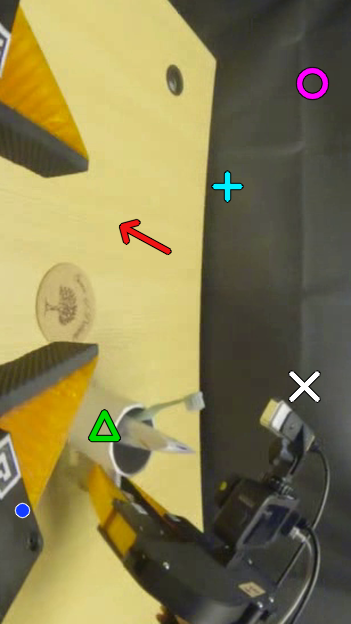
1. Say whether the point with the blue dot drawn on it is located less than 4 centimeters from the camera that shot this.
No
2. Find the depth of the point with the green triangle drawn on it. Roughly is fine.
Around 37 centimeters
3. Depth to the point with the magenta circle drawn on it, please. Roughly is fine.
Around 66 centimeters
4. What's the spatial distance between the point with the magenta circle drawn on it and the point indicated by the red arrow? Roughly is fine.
Around 61 centimeters
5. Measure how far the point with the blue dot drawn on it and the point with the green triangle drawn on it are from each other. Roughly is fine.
Around 29 centimeters
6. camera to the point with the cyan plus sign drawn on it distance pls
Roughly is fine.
Around 79 centimeters
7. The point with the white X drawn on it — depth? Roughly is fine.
Around 73 centimeters
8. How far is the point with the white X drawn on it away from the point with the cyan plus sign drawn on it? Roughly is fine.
Around 49 centimeters
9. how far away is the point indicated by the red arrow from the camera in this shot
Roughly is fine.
Around 51 centimeters
